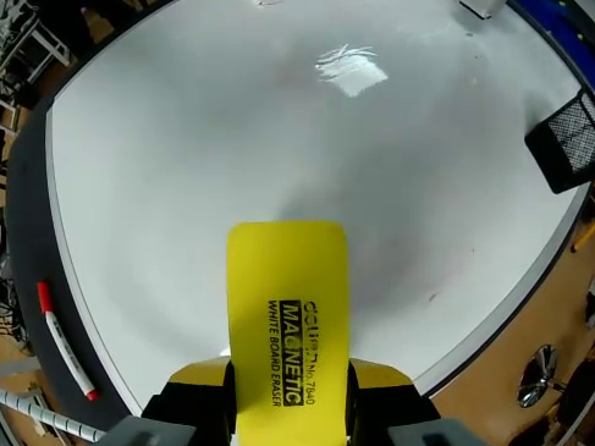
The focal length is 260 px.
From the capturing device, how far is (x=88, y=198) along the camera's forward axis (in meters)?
0.20

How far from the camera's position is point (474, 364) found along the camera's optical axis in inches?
6.20

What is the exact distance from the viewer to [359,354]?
6.30 inches

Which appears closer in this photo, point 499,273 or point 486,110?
point 499,273

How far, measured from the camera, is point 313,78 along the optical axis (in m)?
0.21

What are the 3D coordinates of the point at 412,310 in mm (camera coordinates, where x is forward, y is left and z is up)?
(164, -83, -61)

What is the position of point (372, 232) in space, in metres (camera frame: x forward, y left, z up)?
(0.176, -0.052, -0.006)

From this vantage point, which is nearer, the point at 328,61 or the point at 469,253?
the point at 469,253

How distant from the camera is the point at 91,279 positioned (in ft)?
0.60

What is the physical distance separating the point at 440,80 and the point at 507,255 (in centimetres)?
17.8

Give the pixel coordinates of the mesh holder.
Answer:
(569, 141)

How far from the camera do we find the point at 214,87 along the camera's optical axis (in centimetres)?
21.2

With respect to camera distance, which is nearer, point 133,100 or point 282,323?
point 282,323

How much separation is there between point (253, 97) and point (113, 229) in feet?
0.56

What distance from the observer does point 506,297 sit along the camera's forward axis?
0.16 m

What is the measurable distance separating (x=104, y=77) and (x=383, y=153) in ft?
1.21

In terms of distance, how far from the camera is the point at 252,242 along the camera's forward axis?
9.5cm

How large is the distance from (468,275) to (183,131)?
0.27 meters
